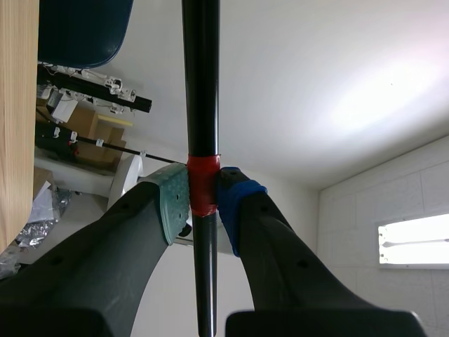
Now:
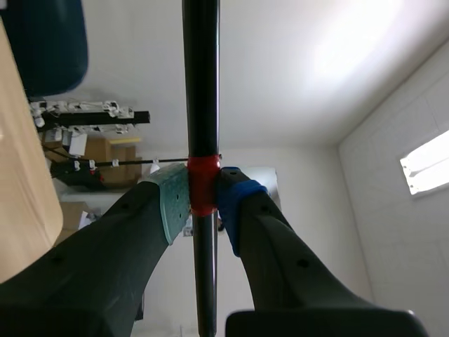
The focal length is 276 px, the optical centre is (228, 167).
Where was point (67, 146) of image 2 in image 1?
[52, 107]
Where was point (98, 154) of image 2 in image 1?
[82, 127]
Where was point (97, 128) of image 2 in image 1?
[91, 100]
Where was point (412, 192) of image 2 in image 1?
[381, 261]
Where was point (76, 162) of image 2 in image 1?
[57, 129]
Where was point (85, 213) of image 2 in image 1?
[48, 183]
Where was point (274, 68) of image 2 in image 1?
[291, 102]
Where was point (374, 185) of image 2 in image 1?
[345, 241]
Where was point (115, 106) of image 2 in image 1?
[119, 84]
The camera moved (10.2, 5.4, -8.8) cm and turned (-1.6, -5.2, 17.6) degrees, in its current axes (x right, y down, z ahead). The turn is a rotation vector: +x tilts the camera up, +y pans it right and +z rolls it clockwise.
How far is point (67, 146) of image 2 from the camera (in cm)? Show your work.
Same point in image 1: (52, 107)
Lens distortion: small
Corrected for the turn = (52, 107) rotated by (1.6, 5.2, -17.6) degrees = (74, 152)
Parallax in x = 74 - 67 = 7 px, too small to triangulate
Depth by eye ≈ 200.3 cm
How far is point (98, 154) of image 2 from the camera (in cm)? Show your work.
Same point in image 1: (82, 127)
Lens distortion: small
Corrected for the turn = (82, 127) rotated by (1.6, 5.2, -17.6) degrees = (106, 162)
Parallax in x = 106 - 98 = 8 px, too small to triangulate
Depth by eye ≈ 223.2 cm
